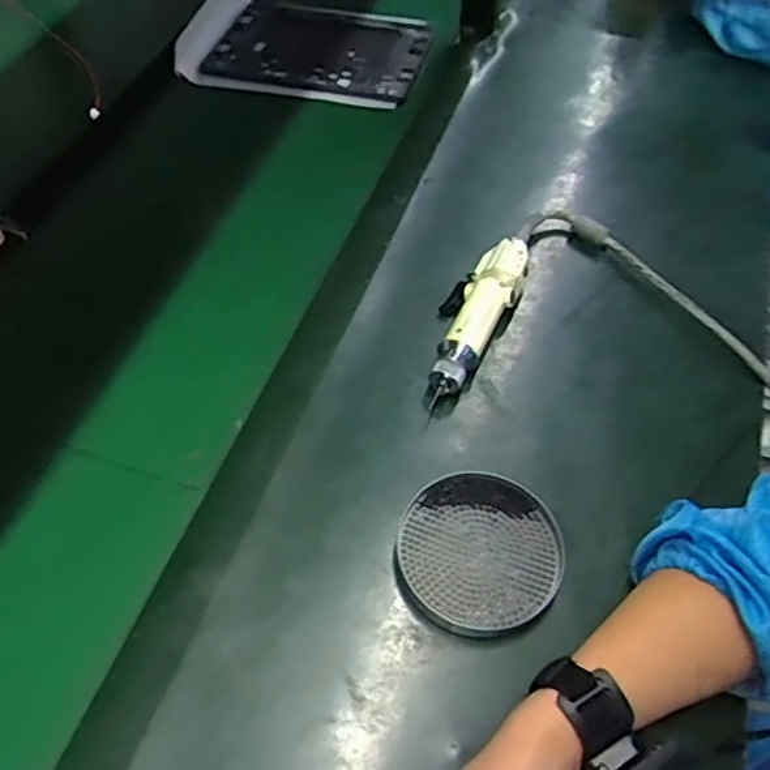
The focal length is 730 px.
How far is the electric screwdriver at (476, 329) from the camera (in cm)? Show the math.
Opposite edges: (526, 242), (426, 406)
True span across the line of sight ≈ 16.6 cm
Span in pixels = sqrt((526 - 426)^2 + (406 - 242)^2) = 192 px
Distance from the camera = focal length * true span / span in pixels = 730 * 16.6 / 192 = 63.1 cm
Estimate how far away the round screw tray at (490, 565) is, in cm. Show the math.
Opposite edges: (394, 555), (565, 555)
True span across the line of sight ≈ 12.2 cm
Span in pixels = 565 - 394 = 171 px
Distance from the camera = focal length * true span / span in pixels = 730 * 12.2 / 171 = 52.1 cm
